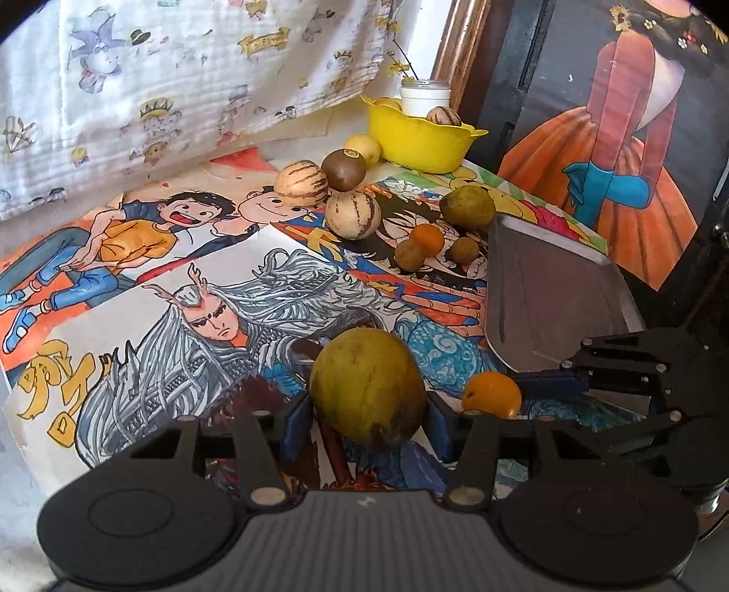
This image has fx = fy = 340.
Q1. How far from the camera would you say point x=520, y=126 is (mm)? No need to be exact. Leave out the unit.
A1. 698

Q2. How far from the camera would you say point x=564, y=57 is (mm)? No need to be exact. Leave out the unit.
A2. 534

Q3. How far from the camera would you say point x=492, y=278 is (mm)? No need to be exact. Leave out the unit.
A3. 290

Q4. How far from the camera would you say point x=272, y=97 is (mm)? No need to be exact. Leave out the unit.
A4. 341

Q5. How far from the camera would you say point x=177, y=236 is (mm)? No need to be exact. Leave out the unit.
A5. 253

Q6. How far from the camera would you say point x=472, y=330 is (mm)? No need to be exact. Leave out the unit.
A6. 247

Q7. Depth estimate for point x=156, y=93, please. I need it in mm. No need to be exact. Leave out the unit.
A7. 198

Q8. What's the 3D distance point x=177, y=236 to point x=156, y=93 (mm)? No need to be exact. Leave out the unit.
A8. 134

